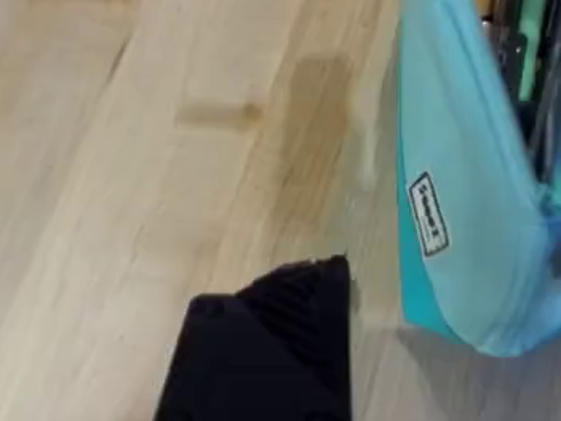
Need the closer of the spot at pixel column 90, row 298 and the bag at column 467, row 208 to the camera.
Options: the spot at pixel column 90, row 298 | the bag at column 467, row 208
the bag at column 467, row 208
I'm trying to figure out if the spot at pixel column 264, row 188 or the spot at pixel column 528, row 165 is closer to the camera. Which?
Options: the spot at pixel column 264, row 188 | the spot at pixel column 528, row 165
the spot at pixel column 528, row 165
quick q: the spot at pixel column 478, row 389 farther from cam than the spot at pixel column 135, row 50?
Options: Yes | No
No
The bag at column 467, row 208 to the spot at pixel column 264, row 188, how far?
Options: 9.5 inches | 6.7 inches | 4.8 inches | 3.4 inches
4.8 inches
